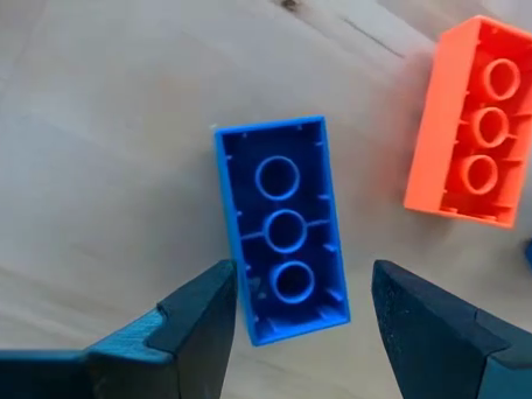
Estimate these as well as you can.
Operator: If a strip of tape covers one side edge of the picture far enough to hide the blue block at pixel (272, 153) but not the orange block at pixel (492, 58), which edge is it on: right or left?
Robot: left
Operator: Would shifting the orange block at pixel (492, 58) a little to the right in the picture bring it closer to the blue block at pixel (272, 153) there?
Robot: no
